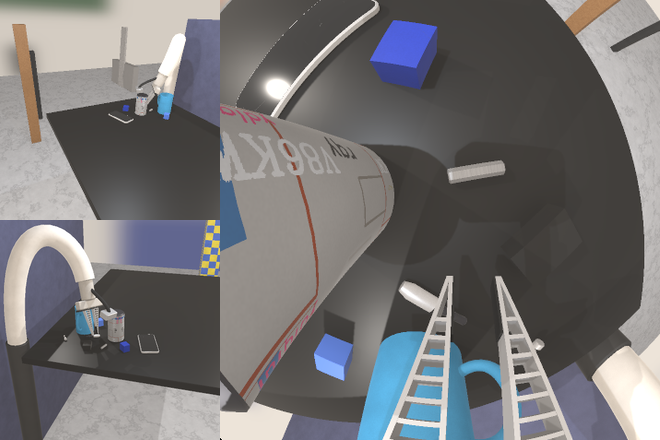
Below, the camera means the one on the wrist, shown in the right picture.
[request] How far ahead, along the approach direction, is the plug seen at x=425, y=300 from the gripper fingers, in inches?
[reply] 0.4 in
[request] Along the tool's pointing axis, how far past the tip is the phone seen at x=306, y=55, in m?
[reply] 0.064 m
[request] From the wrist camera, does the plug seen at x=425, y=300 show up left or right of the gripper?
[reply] Left
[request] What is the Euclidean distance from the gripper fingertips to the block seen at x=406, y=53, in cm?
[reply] 12.3 cm
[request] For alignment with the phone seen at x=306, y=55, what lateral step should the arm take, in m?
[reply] 0.118 m left
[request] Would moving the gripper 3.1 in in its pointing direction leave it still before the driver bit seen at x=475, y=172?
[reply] Nope
